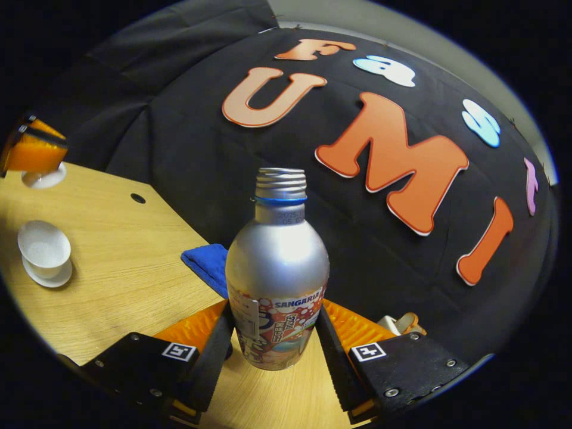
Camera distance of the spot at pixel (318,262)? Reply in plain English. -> That's 8.8 cm.
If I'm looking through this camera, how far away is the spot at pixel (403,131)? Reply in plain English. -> The depth is 33.8 cm.
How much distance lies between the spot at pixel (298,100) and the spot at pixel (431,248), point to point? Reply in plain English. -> My estimate is 49.9 cm.
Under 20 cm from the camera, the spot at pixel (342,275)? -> No.
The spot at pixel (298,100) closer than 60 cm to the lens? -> Yes.
